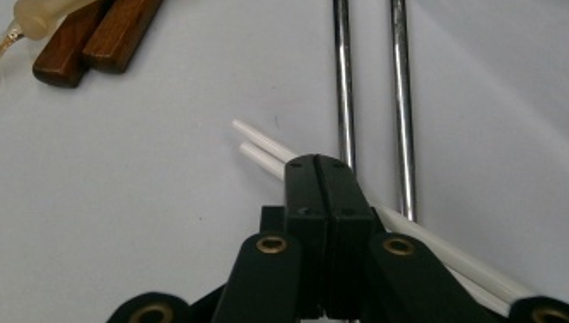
Operator: Next: the bench at 127,234 or the spot at pixel 359,2, which is closer to the camera?
Robot: the bench at 127,234
Operator: How far from the camera would you say the white chopsticks at 265,151 is?
Robot: approx. 13 cm
Operator: the depth at the spot at pixel 23,209?
Robot: approx. 12 cm
Operator: distance camera the spot at pixel 234,250
Robot: approx. 11 cm
